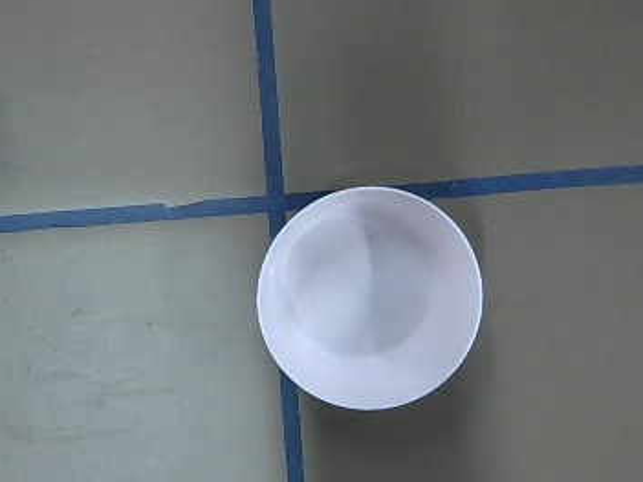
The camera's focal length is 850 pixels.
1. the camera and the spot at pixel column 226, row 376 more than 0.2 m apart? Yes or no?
yes
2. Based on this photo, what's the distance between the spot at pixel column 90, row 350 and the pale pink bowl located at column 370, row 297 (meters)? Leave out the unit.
0.165
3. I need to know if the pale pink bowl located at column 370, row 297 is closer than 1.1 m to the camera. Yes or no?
yes
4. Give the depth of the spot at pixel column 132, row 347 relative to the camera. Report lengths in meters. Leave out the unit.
0.487
